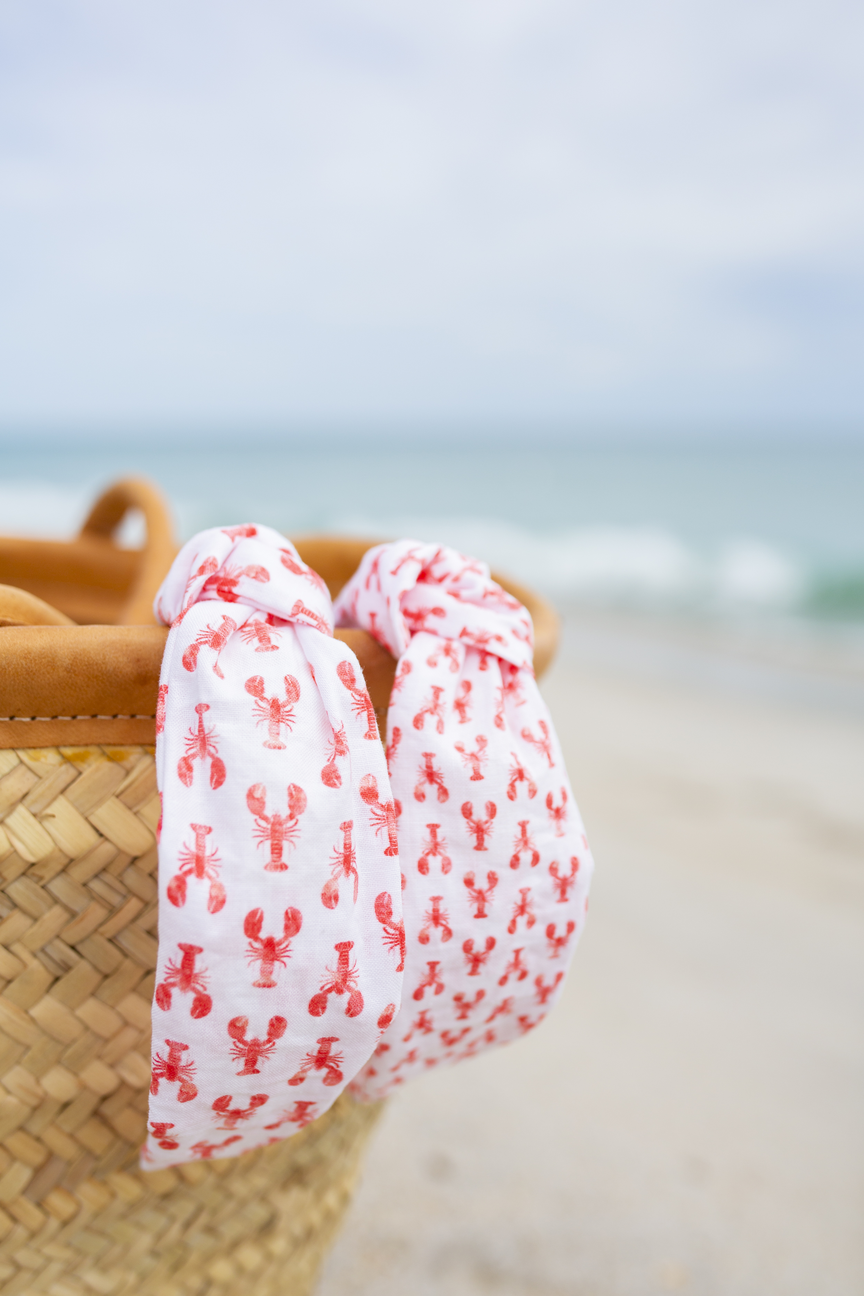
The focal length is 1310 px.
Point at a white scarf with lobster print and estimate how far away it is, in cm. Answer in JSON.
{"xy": [262, 853], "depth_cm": 46.9}
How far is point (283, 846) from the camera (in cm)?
47.2
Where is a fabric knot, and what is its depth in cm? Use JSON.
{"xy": [433, 600], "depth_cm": 55.9}
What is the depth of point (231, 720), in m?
0.471
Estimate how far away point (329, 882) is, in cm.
48.0
